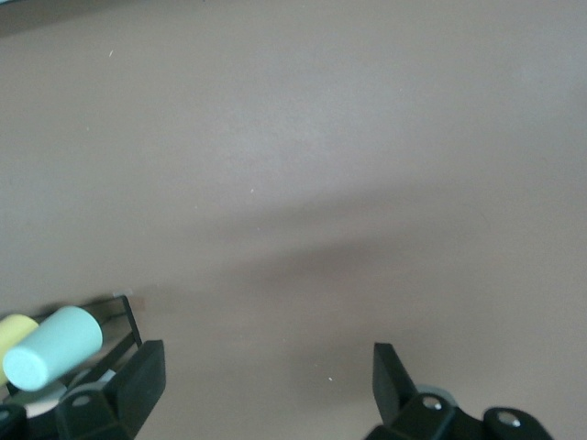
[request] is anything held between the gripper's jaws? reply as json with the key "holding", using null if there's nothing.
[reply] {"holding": null}
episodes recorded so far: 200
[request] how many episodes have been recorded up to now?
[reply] 200 episodes
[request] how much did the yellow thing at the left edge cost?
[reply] i can't tell its price from a photo.
[request] my fingertips and the mint cup located at [55, 346]: how far apart? Answer in centimetres. Number only.
[reply] 38.4
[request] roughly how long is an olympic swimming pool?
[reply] 50 metres
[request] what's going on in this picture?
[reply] two black gripper fingers reach in over a mostly bare greyish surface, with a mint cylinder and a yellow one by a black frame at the lower left.
